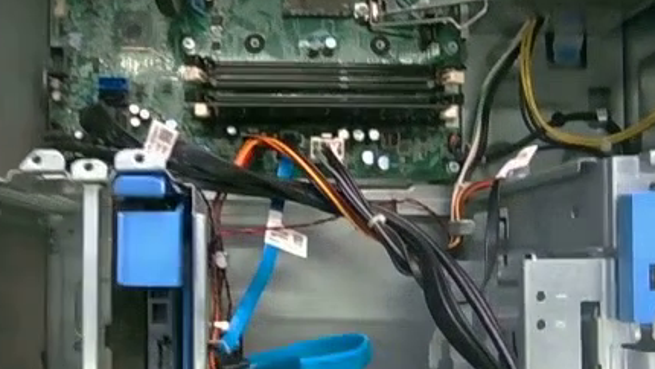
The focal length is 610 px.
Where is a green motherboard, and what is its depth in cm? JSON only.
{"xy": [230, 6], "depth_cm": 35.9}
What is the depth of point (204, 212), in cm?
24.1
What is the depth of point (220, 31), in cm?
35.8
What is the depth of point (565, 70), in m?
0.38
